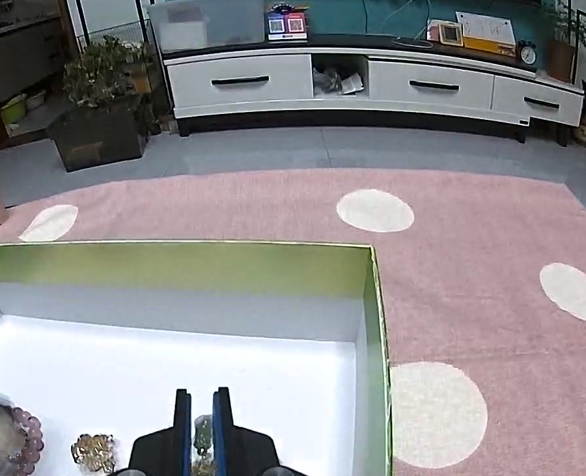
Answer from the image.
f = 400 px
| estimated depth of point (134,262) | 210mm |
| depth to point (325,346) | 232mm |
| camera-to-point (478,68) distance | 1541mm |
| point (300,290) vs point (254,165) farther | point (254,165) |
| camera range to point (258,83) | 1586mm |
